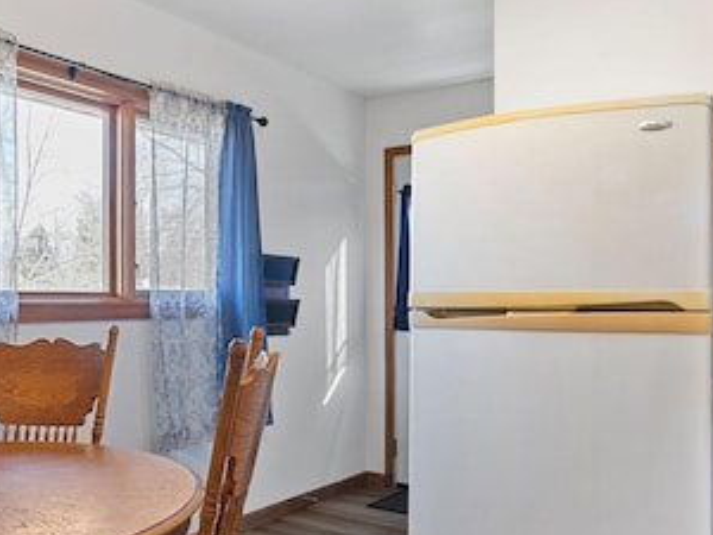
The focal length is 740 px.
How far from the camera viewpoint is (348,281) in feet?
15.4

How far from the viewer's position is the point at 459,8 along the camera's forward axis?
349 centimetres

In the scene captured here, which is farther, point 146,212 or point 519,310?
point 146,212

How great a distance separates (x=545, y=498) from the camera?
2.12m

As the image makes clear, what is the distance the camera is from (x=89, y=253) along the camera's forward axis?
311 cm

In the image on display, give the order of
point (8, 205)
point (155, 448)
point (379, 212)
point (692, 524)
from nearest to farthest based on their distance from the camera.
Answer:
point (692, 524)
point (8, 205)
point (155, 448)
point (379, 212)

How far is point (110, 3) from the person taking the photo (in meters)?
3.17

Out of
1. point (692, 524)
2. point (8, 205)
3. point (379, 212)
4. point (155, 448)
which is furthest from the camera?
point (379, 212)

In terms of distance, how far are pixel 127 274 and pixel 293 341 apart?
1.24 meters

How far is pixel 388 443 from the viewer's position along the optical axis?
4.69 m

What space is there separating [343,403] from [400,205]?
1.28 metres

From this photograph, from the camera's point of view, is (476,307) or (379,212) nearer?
(476,307)

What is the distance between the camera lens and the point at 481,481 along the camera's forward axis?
2.22 m

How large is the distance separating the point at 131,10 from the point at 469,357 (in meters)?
2.16

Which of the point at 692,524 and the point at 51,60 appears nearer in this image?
the point at 692,524

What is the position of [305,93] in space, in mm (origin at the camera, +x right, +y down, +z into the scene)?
(-310, -978, 4348)

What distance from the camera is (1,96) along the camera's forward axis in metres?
2.58

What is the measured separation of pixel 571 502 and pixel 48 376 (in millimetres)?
1577

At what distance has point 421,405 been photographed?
238cm

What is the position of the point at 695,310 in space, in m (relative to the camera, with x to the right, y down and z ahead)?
(0.86, 0.12, 1.99)

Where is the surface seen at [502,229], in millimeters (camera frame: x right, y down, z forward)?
(415, -102, 2230)

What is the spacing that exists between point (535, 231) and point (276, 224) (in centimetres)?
210

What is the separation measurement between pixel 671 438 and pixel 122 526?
4.74 ft
